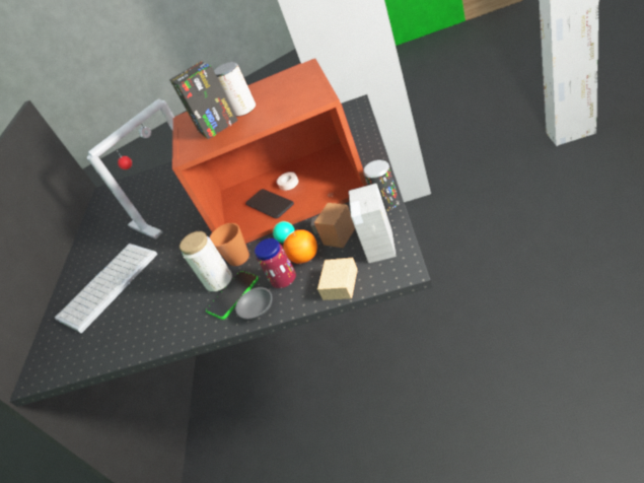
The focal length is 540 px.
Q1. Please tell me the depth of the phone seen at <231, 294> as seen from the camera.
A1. 135 cm

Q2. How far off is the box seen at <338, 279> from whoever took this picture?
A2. 122 cm

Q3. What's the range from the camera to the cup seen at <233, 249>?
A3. 139 cm

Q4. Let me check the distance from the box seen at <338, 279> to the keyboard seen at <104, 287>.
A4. 73 cm

